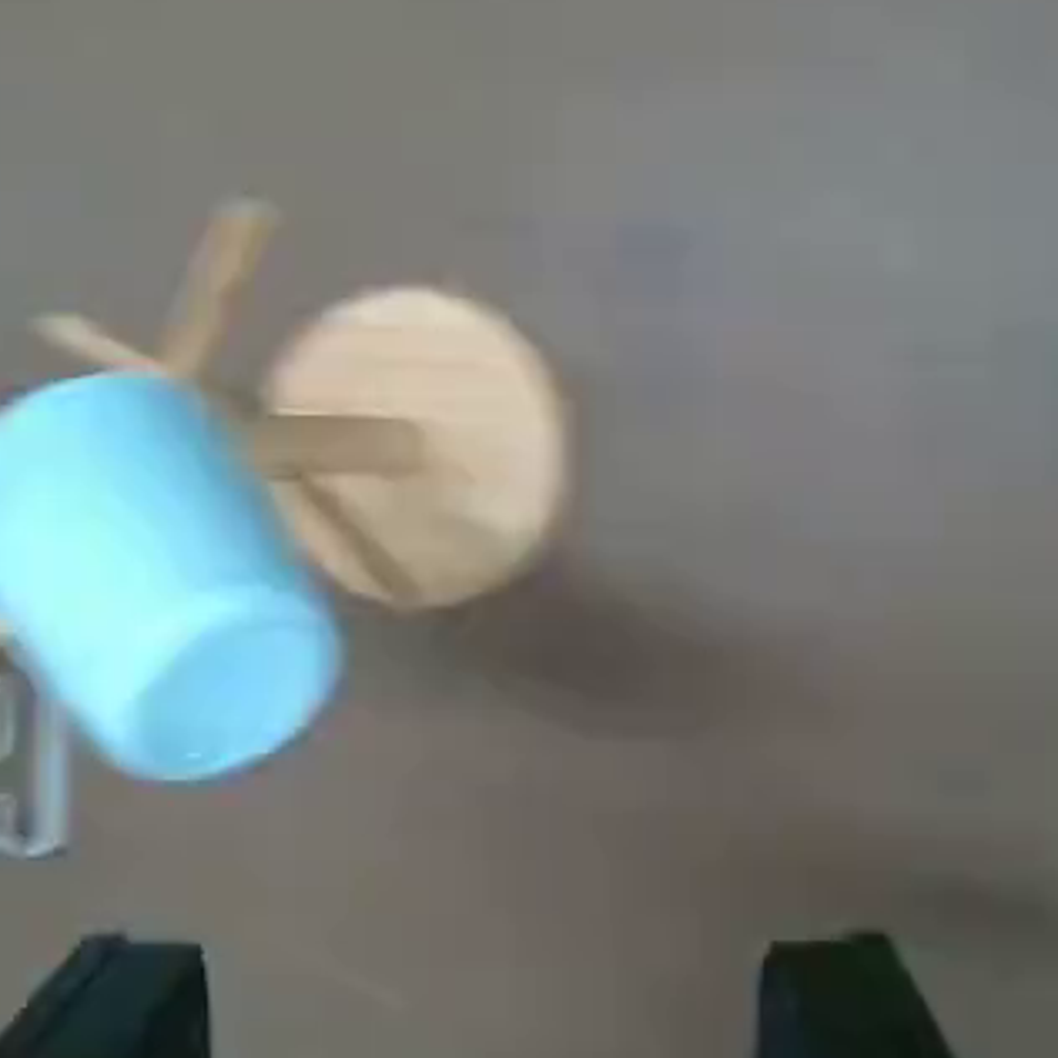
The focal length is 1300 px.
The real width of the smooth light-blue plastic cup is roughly seven centimetres.
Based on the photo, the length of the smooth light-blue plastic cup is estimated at eleven centimetres.
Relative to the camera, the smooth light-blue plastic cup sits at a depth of thirty centimetres.
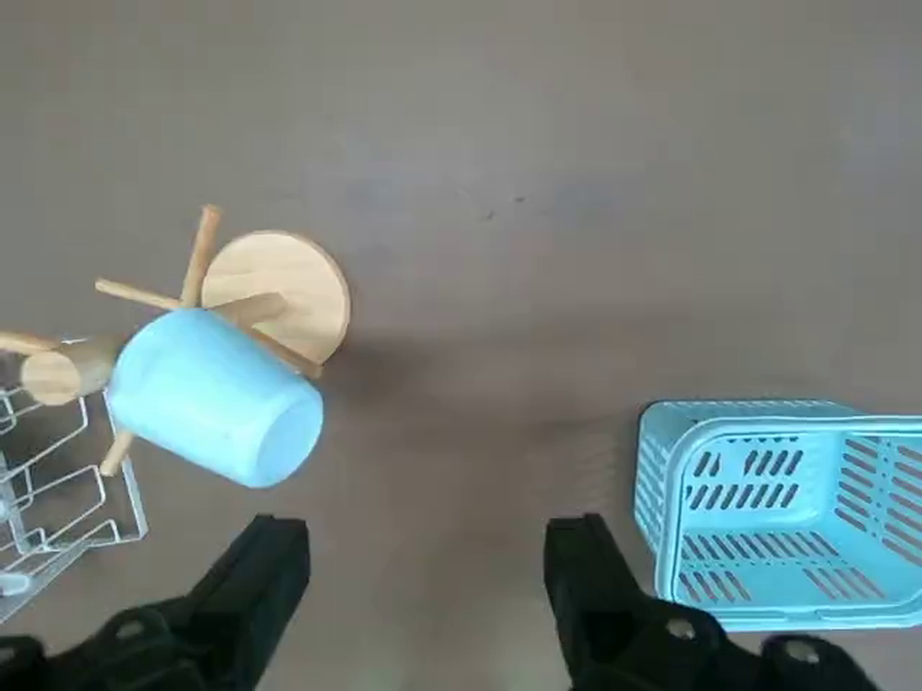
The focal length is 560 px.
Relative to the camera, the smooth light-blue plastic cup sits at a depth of twenty-seven centimetres.
